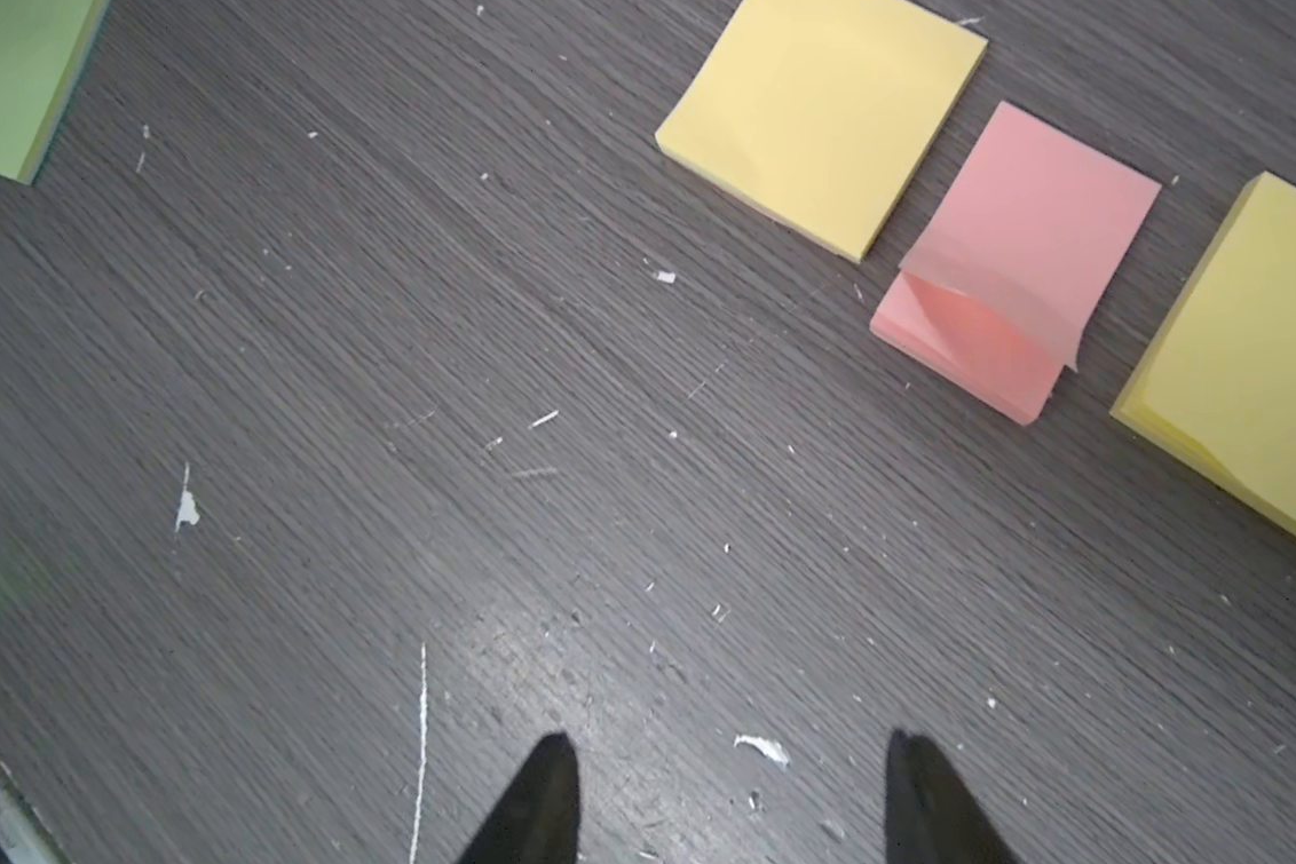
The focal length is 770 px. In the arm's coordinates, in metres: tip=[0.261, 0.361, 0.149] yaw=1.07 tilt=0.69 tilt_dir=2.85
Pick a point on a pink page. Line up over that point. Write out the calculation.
Pink page: at (1011, 261)
Spot straight below the gripper: (828, 623)
Offset right in the picture: about 0.055 m
Offset up in the picture: about 0.096 m
Picture right, in the arm's axes = (cos(yaw), sin(yaw)) = (cos(1.07), sin(1.07)) = (0.480, 0.877)
Picture up, in the arm's axes = (-sin(yaw), cos(yaw)) = (-0.877, 0.480)
Move = offset right * picture right + offset up * picture up = 0.055 * (0.480, 0.877) + 0.096 * (-0.877, 0.480) = (-0.058, 0.094) m
Goal = tip + move = (0.261, 0.361) + (-0.058, 0.094) = (0.203, 0.455) m
Distance to move = sqrt((-0.058)^2 + 0.094^2) = 0.110 m
Lined up to begin with (within 0.02 m)? 0.110 >= 0.02, so no
